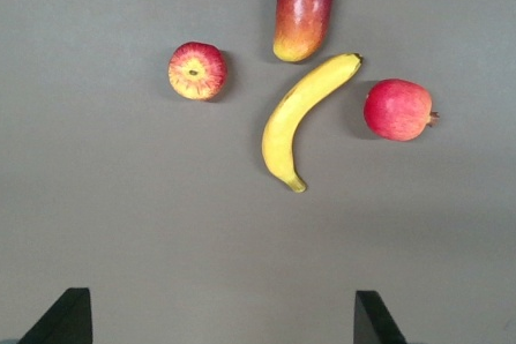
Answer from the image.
in this photo, which way does the apple at x=197, y=70 have to slide to end up at the banana at x=285, y=120: right or left? Right.
Which vertical direction in the image leads the gripper toward the apple at x=197, y=70? Up.
